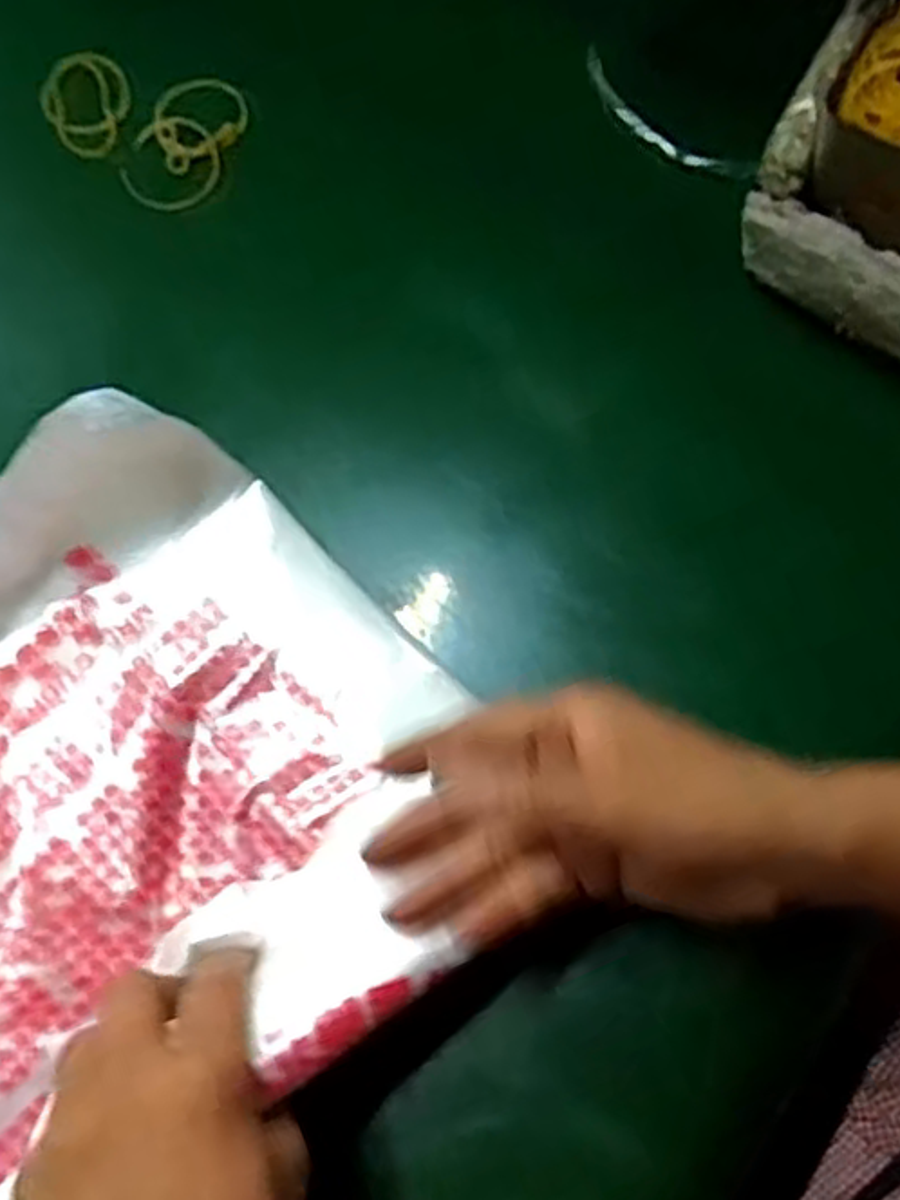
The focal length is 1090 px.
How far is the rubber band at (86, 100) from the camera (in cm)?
50.8
